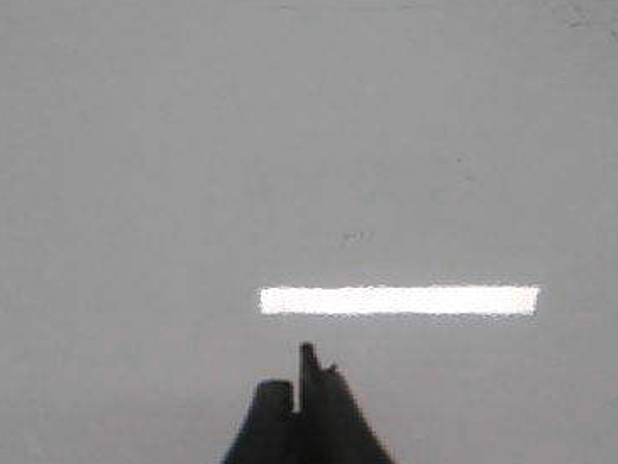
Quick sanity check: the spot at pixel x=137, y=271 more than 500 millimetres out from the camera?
No.
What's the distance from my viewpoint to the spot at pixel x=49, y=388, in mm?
Around 330 millimetres.
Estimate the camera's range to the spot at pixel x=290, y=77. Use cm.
Around 35 centimetres.
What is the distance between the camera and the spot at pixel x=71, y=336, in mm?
Around 332 millimetres.
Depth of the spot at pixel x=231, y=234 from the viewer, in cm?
Around 34 centimetres.
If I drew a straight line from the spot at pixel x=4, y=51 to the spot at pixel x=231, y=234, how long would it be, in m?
Around 0.13 metres.
